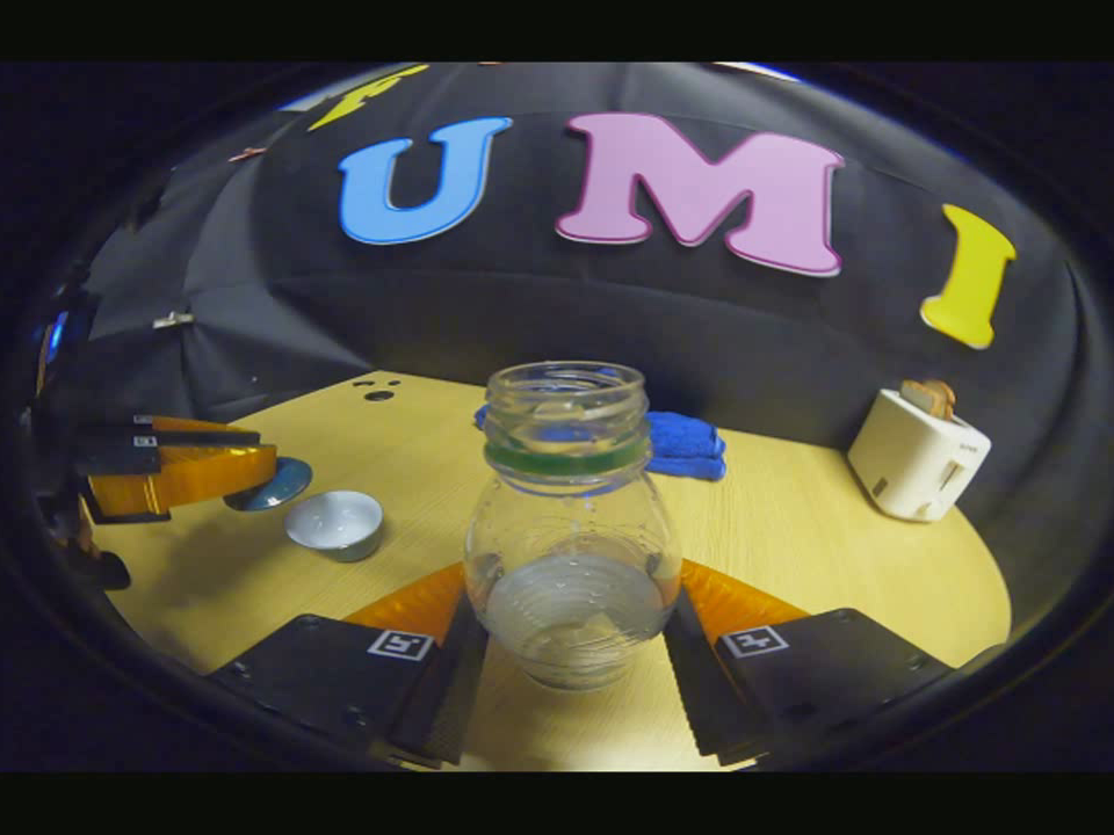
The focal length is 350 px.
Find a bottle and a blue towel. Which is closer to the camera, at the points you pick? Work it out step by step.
Bottle: pixel (572, 552), depth ~ 8.6 cm
Blue towel: pixel (695, 462), depth ~ 41.5 cm
Compare the depths: 8.6 < 41.5
Answer: bottle
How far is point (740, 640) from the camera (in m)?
0.07
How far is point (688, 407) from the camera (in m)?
0.54
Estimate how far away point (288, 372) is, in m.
0.54
